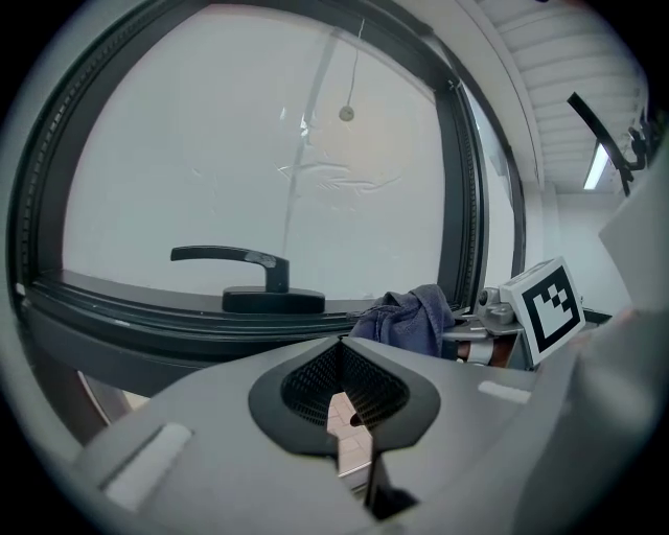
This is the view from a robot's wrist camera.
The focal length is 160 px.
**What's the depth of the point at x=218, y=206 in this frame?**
16.2 centimeters

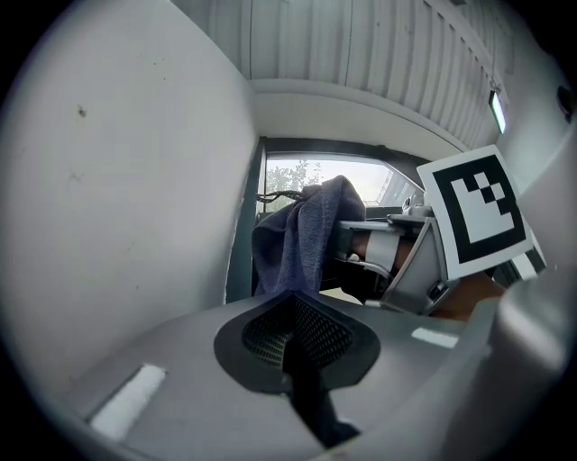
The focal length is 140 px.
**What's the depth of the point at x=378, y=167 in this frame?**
89.3 centimeters

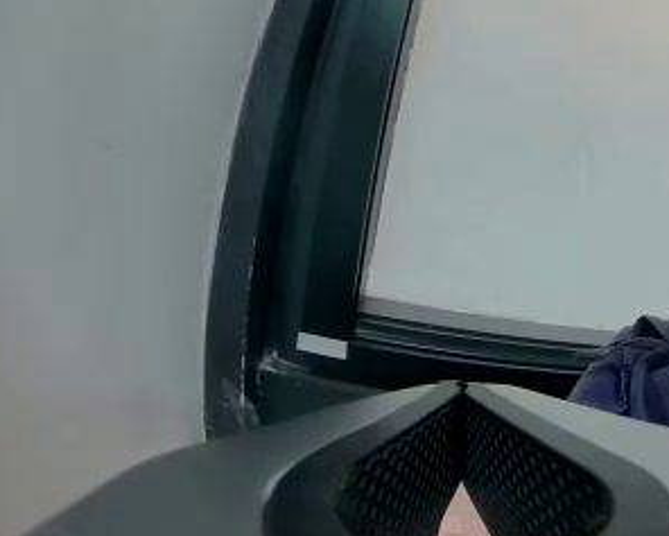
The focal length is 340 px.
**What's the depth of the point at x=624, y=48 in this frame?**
20.0 centimeters

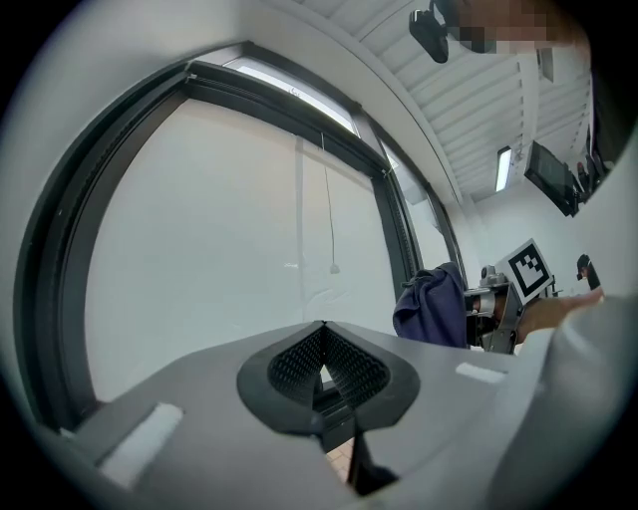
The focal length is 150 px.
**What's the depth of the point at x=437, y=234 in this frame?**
137.8 centimeters

